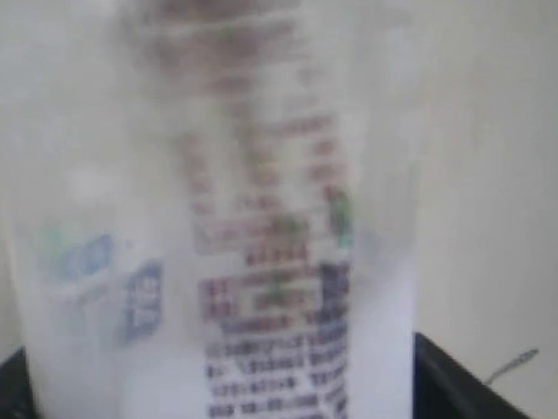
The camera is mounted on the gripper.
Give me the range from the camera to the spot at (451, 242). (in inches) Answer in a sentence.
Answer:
Along the camera's viewing axis, the spot at (451, 242) is 5.3 in out.
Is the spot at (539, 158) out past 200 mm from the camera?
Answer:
No.
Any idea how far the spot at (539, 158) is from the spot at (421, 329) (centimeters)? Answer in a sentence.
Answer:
A straight line from the spot at (539, 158) to the spot at (421, 329) would be 4.5 cm long.
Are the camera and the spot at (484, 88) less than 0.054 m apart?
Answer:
No.
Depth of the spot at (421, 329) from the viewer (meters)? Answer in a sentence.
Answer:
The camera is separated from the spot at (421, 329) by 0.140 m.
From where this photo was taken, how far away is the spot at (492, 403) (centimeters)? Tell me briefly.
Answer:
The spot at (492, 403) sits 9.1 cm from the camera.
